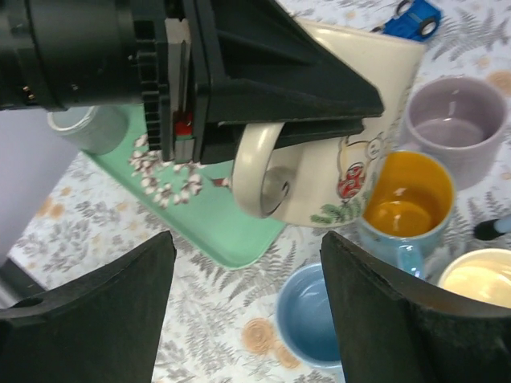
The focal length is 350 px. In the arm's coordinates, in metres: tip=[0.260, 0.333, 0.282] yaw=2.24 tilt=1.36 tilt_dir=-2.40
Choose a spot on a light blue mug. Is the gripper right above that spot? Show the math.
Light blue mug: at (305, 325)
Going straight down, the gripper lands at: (336, 319)
Error right in the picture ≈ -0.029 m
Error up in the picture ≈ -0.008 m
Picture right, in the arm's axes = (cos(yaw), sin(yaw)) = (cos(2.24), sin(2.24)) = (-0.620, 0.784)
Picture up, in the arm's axes = (-sin(yaw), cos(yaw)) = (-0.784, -0.620)
Move = error right × picture right + error up × picture up = -0.029 × (-0.620, 0.784) + (-0.008) × (-0.784, -0.620) = (0.024, -0.018) m
Goal = tip + move = (0.260, 0.333) + (0.024, -0.018) = (0.284, 0.315) m
Distance to move = √(0.024² + (-0.018)²) = 0.030 m
Lined up (within 0.02 m)? 0.030 ≥ 0.02, so no
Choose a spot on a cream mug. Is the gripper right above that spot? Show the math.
Cream mug: at (303, 184)
Going straight down, the gripper lands at: (336, 319)
Error right in the picture ≈ 0.021 m (measured in the arm's xy plane; from this camera angle, the point appears left of the landing spot)
Error up in the picture ≈ 0.042 m
Picture right, in the arm's axes = (cos(yaw), sin(yaw)) = (cos(2.24), sin(2.24)) = (-0.620, 0.784)
Picture up, in the arm's axes = (-sin(yaw), cos(yaw)) = (-0.784, -0.620)
Move = error right × picture right + error up × picture up = 0.021 × (-0.620, 0.784) + 0.042 × (-0.784, -0.620) = (-0.046, -0.010) m
Goal = tip + move = (0.260, 0.333) + (-0.046, -0.010) = (0.214, 0.323) m
Distance to move = √((-0.046)² + (-0.010)²) = 0.047 m
Lined up (within 0.02 m)? 0.047 ≥ 0.02, so no
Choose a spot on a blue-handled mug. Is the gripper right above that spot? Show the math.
Blue-handled mug: at (404, 221)
Going straight down, the gripper lands at: (336, 319)
Error right in the picture ≈ 0.090 m
Error up in the picture ≈ 0.099 m
Picture right, in the arm's axes = (cos(yaw), sin(yaw)) = (cos(2.24), sin(2.24)) = (-0.620, 0.784)
Picture up, in the arm's axes = (-sin(yaw), cos(yaw)) = (-0.784, -0.620)
Move = error right × picture right + error up × picture up = 0.090 × (-0.620, 0.784) + 0.099 × (-0.784, -0.620) = (-0.133, 0.009) m
Goal = tip + move = (0.260, 0.333) + (-0.133, 0.009) = (0.127, 0.342) m
Distance to move = √((-0.133)² + 0.009²) = 0.133 m
Lined up (within 0.02 m)? 0.133 ≥ 0.02, so no
